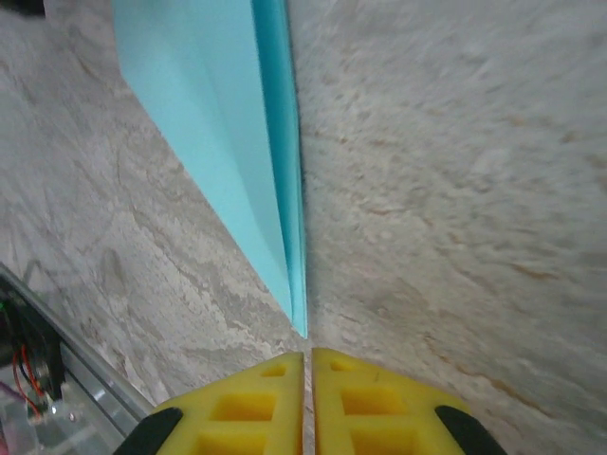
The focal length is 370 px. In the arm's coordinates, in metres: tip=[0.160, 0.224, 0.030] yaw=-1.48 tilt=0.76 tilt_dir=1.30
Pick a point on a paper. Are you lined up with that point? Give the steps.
Paper: at (205, 63)
Where the gripper would land if lowered vertically: (349, 341)
Error right in the picture ≈ -0.054 m
Error up in the picture ≈ 0.083 m
Picture right, in the arm's axes = (cos(yaw), sin(yaw)) = (cos(-1.48), sin(-1.48)) = (0.091, -0.996)
Picture up, in the arm's axes = (-sin(yaw), cos(yaw)) = (0.996, 0.091)
Move = error right × picture right + error up × picture up = -0.054 × (0.091, -0.996) + 0.083 × (0.996, 0.091) = (0.078, 0.061) m
Goal = tip + move = (0.160, 0.224) + (0.078, 0.061) = (0.238, 0.285) m
Length of the move = √(0.078² + 0.061²) = 0.099 m
Lined up (within 0.02 m)? 0.099 ≥ 0.02, so no
